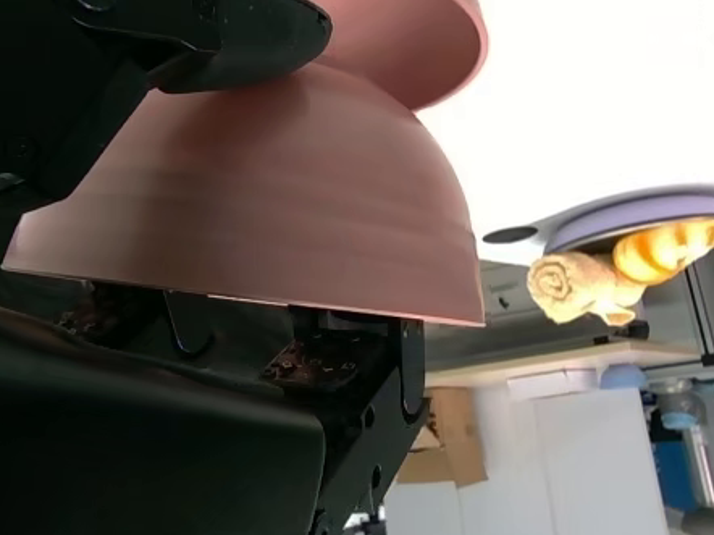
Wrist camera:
The estimated depth of point <617, 464> from the camera is 1.94 m.
The estimated distance from point <598, 430> to point <617, 464> is 0.11 m.
In camera coordinates, point <598, 430> has a depth of 1.98 m.
Point <558, 356> lies at roughly 1.72 m from the camera.
